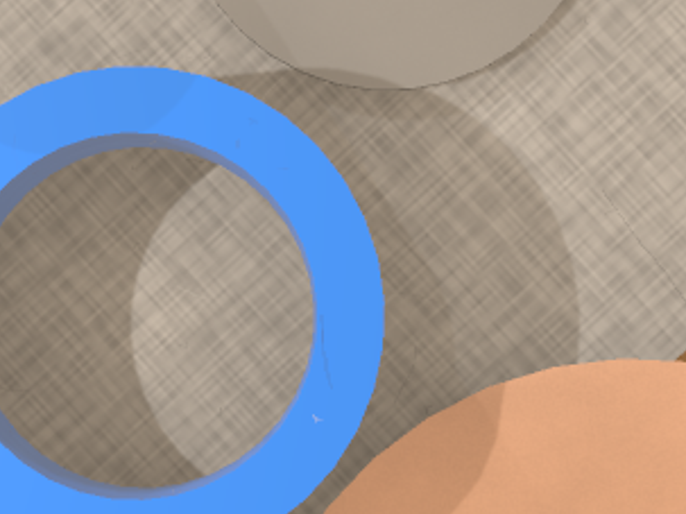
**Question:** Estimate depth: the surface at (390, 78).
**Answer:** roughly 0.656 metres

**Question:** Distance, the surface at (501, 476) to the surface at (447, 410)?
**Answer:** roughly 0.019 metres

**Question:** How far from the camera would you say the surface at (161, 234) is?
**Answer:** roughly 0.658 metres

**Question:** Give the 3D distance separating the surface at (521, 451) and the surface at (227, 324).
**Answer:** roughly 0.071 metres

